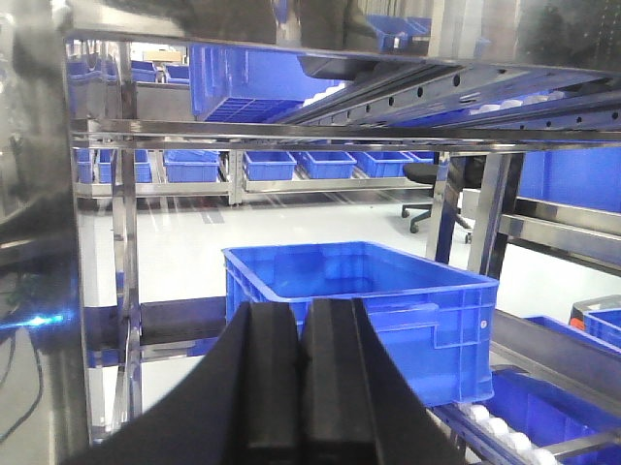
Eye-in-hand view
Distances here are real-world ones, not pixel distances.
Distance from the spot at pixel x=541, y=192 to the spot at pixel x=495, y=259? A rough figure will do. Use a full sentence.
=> The direct distance between the spot at pixel x=495, y=259 and the spot at pixel x=541, y=192 works out to 19 cm.
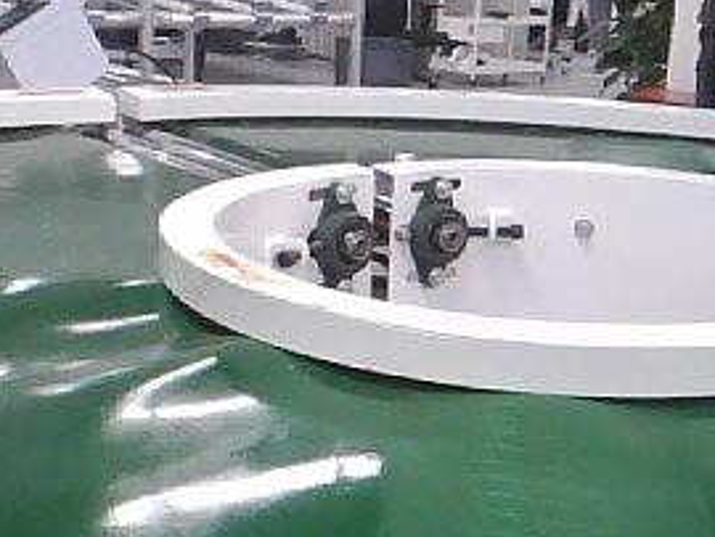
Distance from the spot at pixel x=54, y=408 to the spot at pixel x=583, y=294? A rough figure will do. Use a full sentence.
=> The direct distance between the spot at pixel x=583, y=294 and the spot at pixel x=54, y=408 works out to 68 cm.
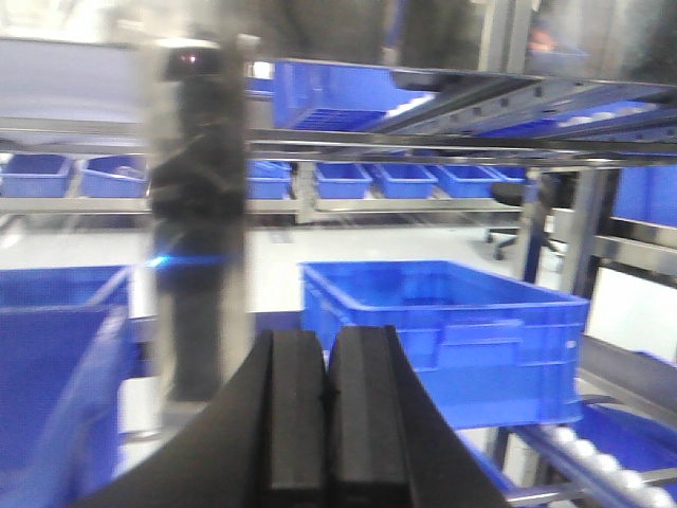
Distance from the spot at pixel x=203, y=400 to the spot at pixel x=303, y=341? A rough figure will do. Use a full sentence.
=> The direct distance between the spot at pixel x=303, y=341 and the spot at pixel x=203, y=400 works out to 13 cm.
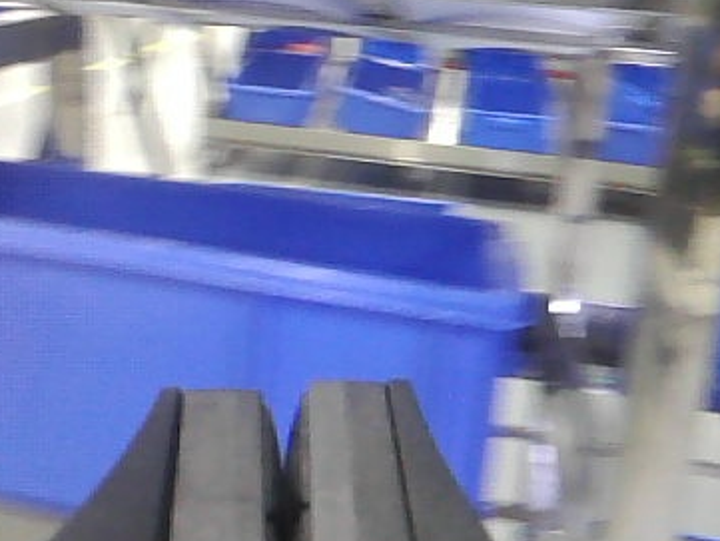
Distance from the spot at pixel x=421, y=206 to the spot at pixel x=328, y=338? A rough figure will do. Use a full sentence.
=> The direct distance between the spot at pixel x=328, y=338 and the spot at pixel x=421, y=206 works out to 34 cm.
